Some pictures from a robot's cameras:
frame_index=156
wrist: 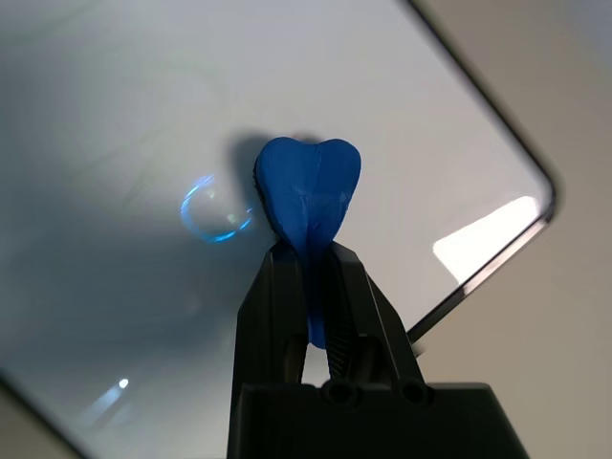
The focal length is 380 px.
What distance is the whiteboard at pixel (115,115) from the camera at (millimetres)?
Around 150 millimeters.
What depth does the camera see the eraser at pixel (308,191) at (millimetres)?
Around 129 millimeters.
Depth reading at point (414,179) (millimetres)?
Around 181 millimeters.
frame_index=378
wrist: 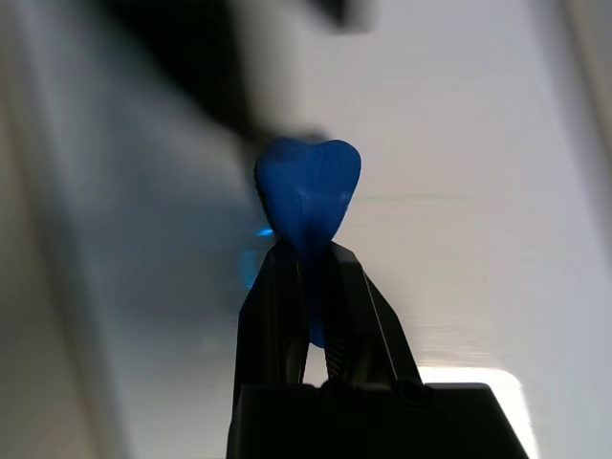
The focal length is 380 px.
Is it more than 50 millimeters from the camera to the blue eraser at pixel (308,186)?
Yep.
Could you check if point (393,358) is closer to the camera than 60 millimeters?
Nope.
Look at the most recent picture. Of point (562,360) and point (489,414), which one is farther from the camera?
Point (562,360).
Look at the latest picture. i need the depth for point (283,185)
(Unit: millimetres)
Around 129 millimeters.
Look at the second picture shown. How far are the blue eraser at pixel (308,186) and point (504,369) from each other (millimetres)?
Around 130 millimeters.
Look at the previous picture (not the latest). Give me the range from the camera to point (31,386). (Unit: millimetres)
Around 153 millimeters.
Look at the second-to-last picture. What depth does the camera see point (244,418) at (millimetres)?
Around 61 millimeters.
